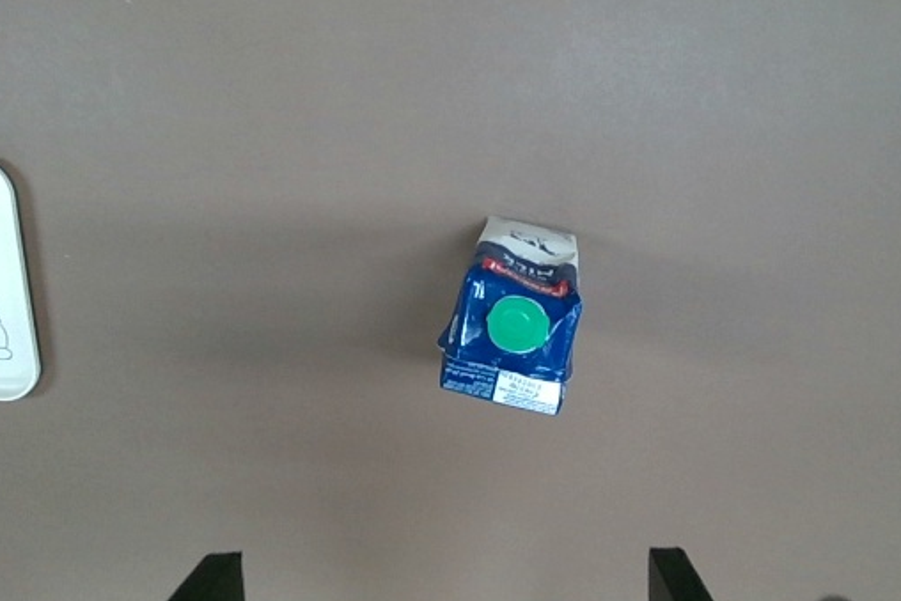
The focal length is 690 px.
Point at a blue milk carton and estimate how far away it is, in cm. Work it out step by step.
Location: (506, 343)
Opposite edges: (458, 299), (575, 328)
Span in the image = sqrt((575 - 458)^2 + (328 - 299)^2) = 121 px
Actual span: about 7.0 cm
Distance = focal length * actual span / span in the image = 690 * 7.0 / 121 = 39.9 cm
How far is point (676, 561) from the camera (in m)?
0.138
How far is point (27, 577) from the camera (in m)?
0.686
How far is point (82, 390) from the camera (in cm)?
63.1
